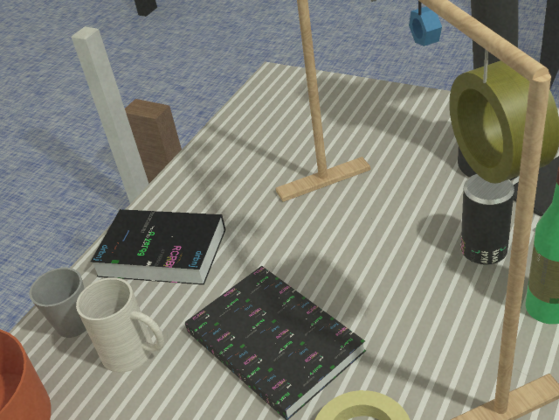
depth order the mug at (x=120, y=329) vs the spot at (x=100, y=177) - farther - The spot at (x=100, y=177).
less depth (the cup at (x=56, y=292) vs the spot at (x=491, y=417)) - The spot at (x=491, y=417).
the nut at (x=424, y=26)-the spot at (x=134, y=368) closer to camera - The nut at (x=424, y=26).
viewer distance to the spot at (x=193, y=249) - 107.6 cm.
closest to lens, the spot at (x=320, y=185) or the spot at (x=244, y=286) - The spot at (x=244, y=286).
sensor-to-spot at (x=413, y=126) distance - 129.0 cm.
